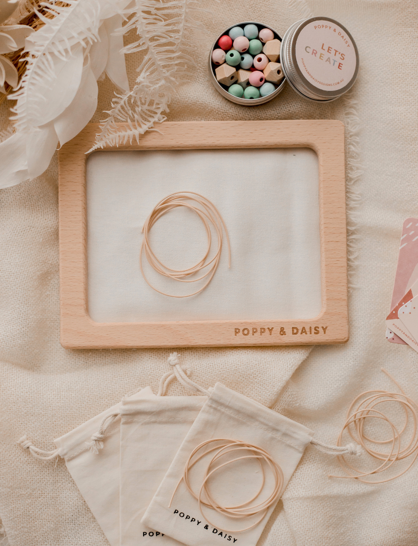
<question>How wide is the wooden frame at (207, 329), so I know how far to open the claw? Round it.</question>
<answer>9 inches.</answer>
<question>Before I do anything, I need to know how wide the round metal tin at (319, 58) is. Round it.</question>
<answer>3 inches.</answer>
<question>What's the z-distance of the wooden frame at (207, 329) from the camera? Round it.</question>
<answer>17 inches.</answer>
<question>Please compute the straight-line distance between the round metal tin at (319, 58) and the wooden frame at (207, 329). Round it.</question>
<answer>9 inches.</answer>
